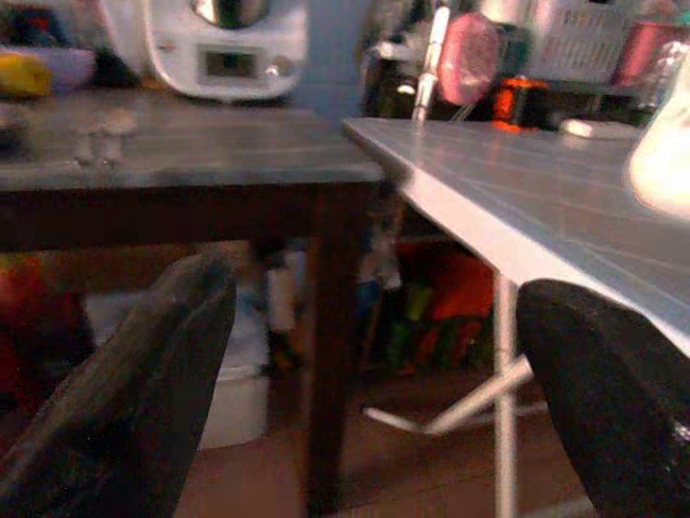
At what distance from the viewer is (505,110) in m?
0.823

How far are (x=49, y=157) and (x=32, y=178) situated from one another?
0.047m

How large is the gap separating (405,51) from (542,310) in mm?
900

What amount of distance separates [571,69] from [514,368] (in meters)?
0.639

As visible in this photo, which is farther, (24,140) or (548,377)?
(24,140)

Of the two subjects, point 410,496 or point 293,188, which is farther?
point 410,496

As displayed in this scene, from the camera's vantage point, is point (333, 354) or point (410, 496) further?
point (410, 496)

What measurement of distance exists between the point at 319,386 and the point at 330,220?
0.920 ft

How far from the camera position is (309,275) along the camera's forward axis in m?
0.593

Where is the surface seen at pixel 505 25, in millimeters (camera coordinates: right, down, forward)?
(305, -451, 839)

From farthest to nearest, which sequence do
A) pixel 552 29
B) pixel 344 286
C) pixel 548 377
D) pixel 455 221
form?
pixel 552 29 > pixel 344 286 > pixel 455 221 > pixel 548 377

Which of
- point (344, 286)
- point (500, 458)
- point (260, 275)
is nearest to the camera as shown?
point (344, 286)

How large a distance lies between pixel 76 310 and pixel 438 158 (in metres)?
0.876

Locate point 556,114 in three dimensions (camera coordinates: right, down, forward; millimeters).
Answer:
(400, -274, 828)

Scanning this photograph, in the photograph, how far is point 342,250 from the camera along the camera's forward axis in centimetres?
55.2

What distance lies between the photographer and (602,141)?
30.27 inches

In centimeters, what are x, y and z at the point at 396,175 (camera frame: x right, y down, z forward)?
(6.3, -10.8, 56.7)

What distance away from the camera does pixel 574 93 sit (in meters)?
0.918

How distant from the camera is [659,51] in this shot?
901 millimetres

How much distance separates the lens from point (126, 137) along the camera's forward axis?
20.02 inches

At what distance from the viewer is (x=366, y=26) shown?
985mm

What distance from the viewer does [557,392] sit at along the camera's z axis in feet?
0.275

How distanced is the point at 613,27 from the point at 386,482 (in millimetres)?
1051
